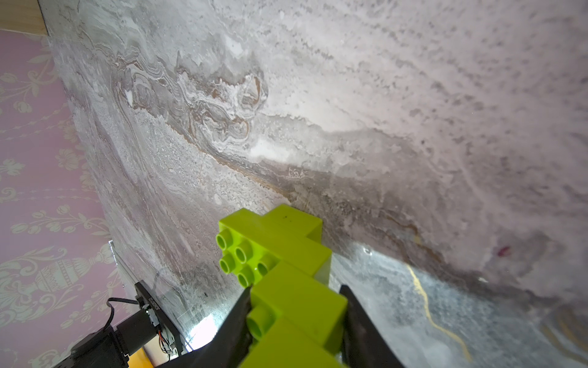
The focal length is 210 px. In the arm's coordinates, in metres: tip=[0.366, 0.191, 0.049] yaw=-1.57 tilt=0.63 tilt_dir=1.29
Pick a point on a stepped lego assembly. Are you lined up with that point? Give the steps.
Stepped lego assembly: at (279, 242)
Spot straight below the gripper: (332, 253)
Error right in the image ≈ -0.014 m
Error up in the image ≈ 0.018 m
Image right, in the arm's axes = (cos(yaw), sin(yaw)) = (cos(-1.57), sin(-1.57)) = (0.001, -1.000)
Image up, in the arm's axes = (-sin(yaw), cos(yaw)) = (1.000, 0.001)
Move = error right × image right + error up × image up = -0.014 × (0.001, -1.000) + 0.018 × (1.000, 0.001) = (0.018, 0.014) m
Target = tip + move = (0.366, 0.191) + (0.018, 0.014) = (0.384, 0.205) m
Distance to move = √(0.018² + 0.014²) = 0.023 m
Lined up (within 0.02 m)? 0.023 ≥ 0.02, so no
